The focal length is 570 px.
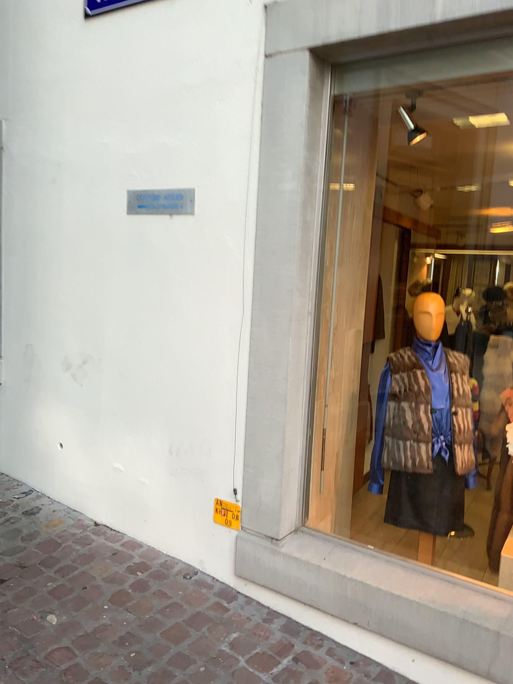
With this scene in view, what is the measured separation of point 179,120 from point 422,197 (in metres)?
2.41

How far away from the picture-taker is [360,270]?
281 centimetres

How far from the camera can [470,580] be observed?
6.78ft

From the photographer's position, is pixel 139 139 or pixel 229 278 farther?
pixel 139 139

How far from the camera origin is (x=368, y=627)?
209 centimetres

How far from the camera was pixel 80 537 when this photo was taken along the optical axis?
2693 millimetres

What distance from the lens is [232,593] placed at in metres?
2.38

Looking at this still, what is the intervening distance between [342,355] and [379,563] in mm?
1011

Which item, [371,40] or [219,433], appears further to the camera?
[219,433]

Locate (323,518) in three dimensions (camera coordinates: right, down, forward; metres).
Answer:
(0.30, 0.80, 2.56)

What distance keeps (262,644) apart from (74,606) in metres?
0.74

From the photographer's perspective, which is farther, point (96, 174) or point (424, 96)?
point (96, 174)

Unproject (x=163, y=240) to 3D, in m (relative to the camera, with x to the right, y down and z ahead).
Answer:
(-0.42, -0.45, 2.54)

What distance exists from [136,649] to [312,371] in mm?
1241

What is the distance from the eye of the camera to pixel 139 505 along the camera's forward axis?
2.73 meters

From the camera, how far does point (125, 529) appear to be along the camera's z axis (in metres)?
2.77

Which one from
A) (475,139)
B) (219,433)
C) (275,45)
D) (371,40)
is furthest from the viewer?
(475,139)

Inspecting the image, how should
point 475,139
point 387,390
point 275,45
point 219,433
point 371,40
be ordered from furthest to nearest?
point 475,139 → point 387,390 → point 219,433 → point 275,45 → point 371,40

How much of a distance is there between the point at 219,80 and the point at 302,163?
0.54 meters

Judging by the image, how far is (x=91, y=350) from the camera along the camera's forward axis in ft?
9.32

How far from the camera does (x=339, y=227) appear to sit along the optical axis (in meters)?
2.57

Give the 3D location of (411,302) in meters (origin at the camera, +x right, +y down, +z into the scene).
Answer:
(0.71, -0.18, 2.63)

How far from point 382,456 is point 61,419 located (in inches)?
65.3
